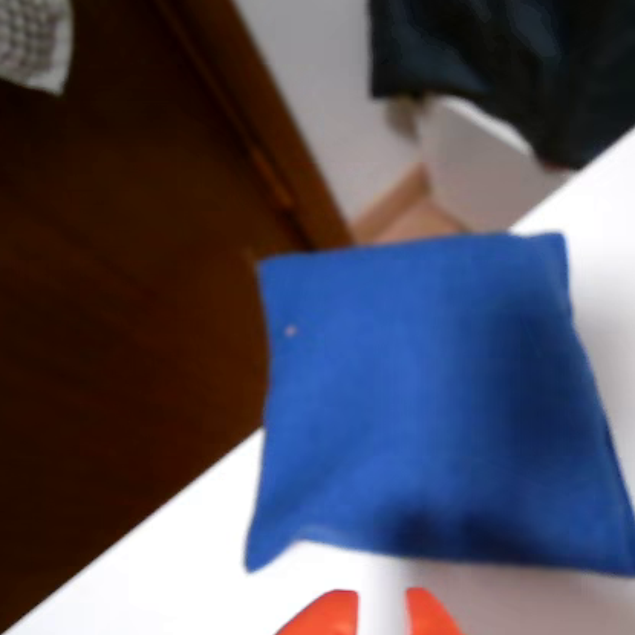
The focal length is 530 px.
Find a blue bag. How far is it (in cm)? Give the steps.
Location: (435, 403)
Edge pixels: (267, 400), (600, 404)
Apparent span = sqrt((600 - 267)^2 + (404 - 400)^2) = 333 px
True span: about 9.2 cm
Depth = focal length * true span / apparent span = 530 * 9.2 / 333 = 14.6 cm
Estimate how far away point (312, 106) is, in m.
0.631
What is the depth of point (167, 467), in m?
0.570
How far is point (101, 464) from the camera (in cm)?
48.4
